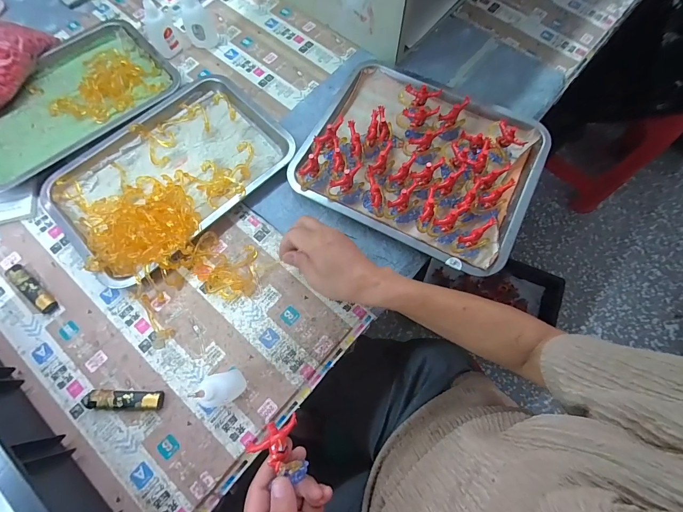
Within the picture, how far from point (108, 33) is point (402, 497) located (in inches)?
31.18

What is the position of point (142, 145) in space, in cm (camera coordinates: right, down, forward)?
(-29.1, -16.1, 48.0)

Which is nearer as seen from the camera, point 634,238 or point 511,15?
point 511,15

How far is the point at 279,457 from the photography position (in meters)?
0.286

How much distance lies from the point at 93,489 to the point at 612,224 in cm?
156.8

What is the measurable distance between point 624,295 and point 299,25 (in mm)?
1281

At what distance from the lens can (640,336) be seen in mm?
1071

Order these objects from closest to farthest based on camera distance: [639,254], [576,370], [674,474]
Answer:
[674,474]
[576,370]
[639,254]

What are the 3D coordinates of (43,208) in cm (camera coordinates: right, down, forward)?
(-40.5, -6.4, 44.5)

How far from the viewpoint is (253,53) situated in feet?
1.787

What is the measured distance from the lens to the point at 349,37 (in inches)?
21.59

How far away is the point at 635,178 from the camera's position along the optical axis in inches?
47.73

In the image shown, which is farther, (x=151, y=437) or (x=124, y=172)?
(x=124, y=172)

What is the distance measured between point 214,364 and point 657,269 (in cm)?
145.9

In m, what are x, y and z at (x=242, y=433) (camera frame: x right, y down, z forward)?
(-0.110, 0.197, 0.365)

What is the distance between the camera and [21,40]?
0.480 metres

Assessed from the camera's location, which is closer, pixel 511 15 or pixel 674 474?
pixel 674 474

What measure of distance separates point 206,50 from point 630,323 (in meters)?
1.410

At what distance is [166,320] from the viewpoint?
402mm

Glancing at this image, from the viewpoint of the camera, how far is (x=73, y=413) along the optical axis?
14.47 inches

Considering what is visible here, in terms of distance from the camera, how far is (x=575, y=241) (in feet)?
3.882

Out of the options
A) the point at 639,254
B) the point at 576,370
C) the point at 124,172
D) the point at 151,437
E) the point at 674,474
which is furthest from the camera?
the point at 639,254

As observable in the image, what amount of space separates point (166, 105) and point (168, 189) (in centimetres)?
14.8
